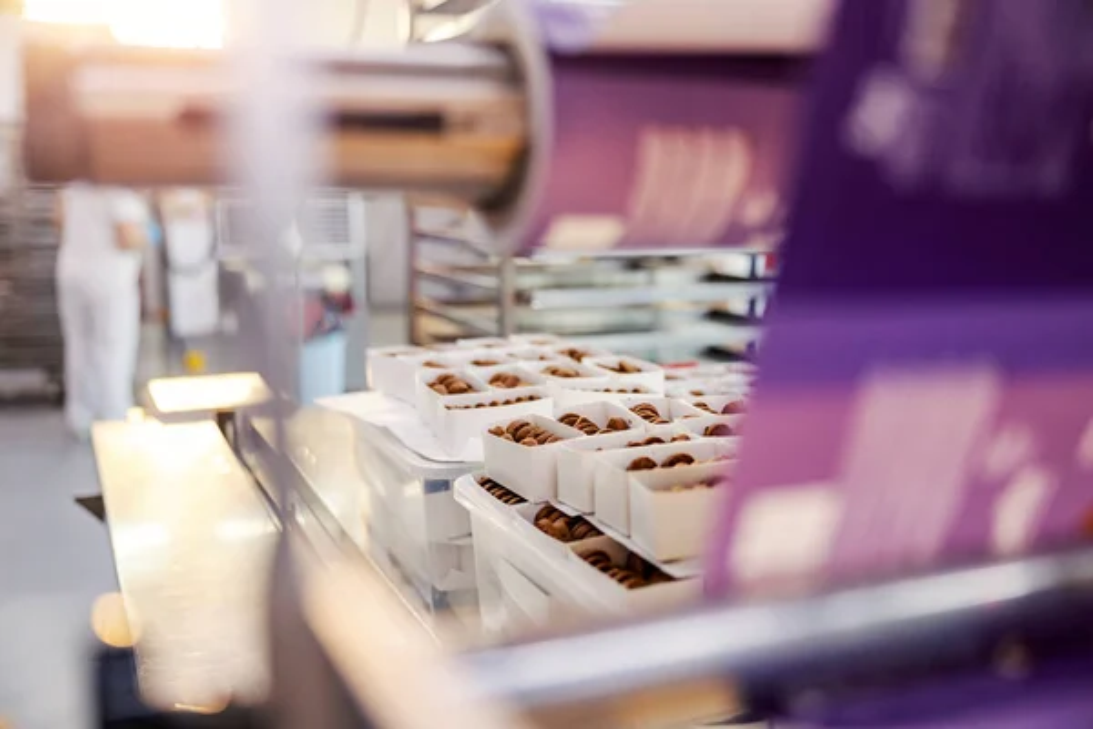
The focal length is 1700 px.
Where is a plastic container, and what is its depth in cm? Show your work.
Pixel: (545, 571)
Endpoints: (474, 545), (693, 600)
Apparent size = √((693 − 474)² + (600 − 545)²) = 226 px
Real size ≈ 30.2 cm
Depth = focal length × real size / apparent size = 1700 × 30.2 / 226 = 227.2 cm
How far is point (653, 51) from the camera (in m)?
1.38
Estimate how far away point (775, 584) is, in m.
1.40
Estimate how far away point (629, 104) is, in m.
1.38
